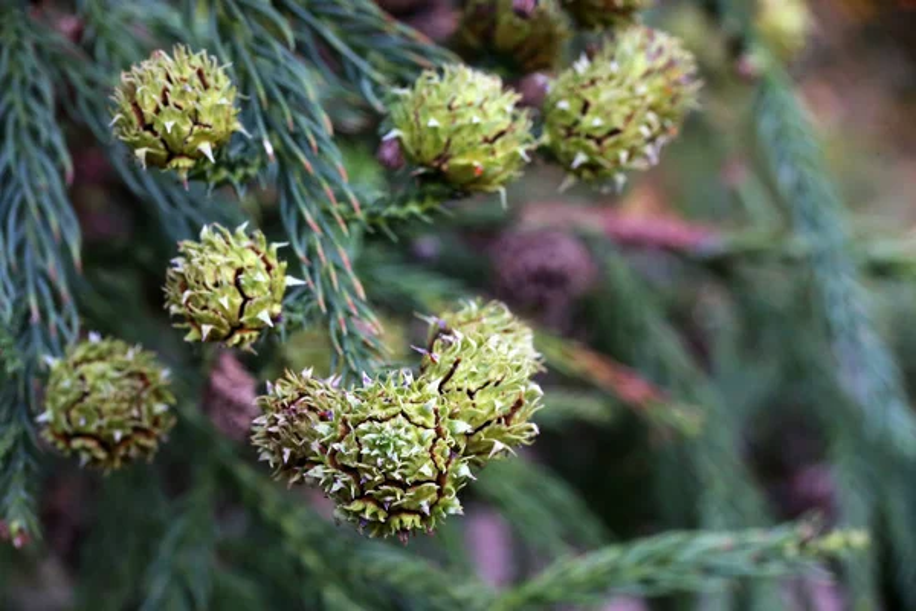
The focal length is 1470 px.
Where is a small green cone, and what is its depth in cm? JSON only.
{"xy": [620, 106], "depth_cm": 18.9}
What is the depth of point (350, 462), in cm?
15.9
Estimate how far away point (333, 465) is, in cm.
16.1
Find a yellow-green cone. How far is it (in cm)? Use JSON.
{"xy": [484, 378], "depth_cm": 16.6}
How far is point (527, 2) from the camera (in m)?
0.20
